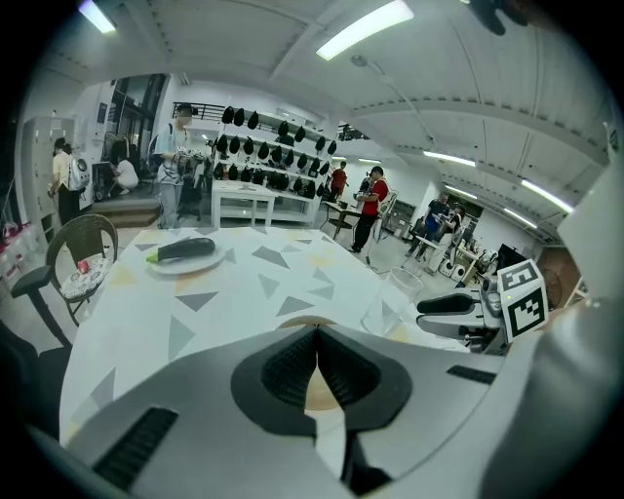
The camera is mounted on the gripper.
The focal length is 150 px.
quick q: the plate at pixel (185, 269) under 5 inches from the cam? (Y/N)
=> N
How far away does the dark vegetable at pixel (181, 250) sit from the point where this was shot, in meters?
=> 0.264 meters
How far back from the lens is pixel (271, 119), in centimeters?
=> 173.2 centimeters
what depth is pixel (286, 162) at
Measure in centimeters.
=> 217.4 centimeters
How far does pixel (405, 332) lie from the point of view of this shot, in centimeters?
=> 26.3 centimeters
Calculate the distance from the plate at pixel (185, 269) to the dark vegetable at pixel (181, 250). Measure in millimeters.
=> 51 millimeters
